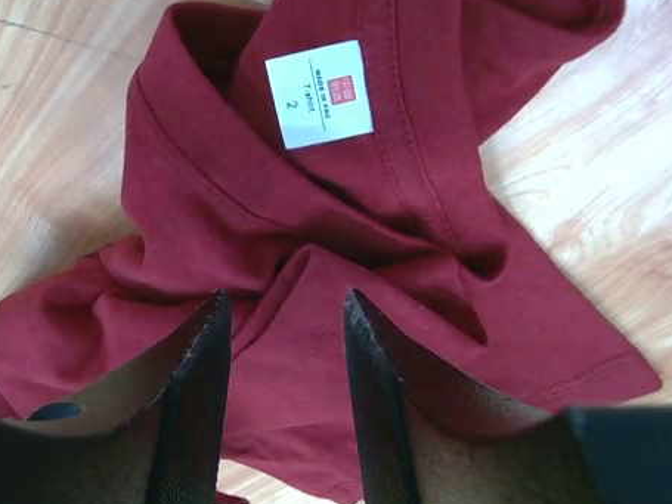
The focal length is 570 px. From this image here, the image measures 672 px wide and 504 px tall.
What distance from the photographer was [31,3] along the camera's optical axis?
0.181 m

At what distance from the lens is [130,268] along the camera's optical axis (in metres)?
0.189

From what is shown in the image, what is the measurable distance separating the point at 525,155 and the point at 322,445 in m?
0.175

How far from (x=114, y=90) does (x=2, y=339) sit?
0.107m

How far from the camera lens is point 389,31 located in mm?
143

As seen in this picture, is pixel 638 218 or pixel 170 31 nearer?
pixel 170 31

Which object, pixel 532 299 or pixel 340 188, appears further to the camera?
pixel 532 299

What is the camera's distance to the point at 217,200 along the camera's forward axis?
165mm

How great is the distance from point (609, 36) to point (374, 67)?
0.064m

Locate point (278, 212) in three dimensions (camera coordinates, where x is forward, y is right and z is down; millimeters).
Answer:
(179, -18, -13)

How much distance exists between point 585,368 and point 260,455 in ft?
0.533

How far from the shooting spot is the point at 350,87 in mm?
155

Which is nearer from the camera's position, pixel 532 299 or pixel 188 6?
pixel 188 6

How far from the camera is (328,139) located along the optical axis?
15.9 cm

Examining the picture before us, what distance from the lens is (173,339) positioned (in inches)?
4.21

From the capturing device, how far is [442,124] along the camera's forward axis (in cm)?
15.8

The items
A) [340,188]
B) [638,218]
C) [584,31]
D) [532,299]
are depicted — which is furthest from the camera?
[532,299]

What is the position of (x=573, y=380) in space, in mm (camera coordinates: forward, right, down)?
(248, 99, 53)

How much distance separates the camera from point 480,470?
0.048 meters

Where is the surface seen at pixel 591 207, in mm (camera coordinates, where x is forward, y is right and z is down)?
(204, 88, -16)

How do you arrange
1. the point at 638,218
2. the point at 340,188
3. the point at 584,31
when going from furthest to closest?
the point at 638,218 → the point at 340,188 → the point at 584,31

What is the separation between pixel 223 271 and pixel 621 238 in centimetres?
14.1

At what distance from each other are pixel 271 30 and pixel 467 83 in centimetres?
6.0
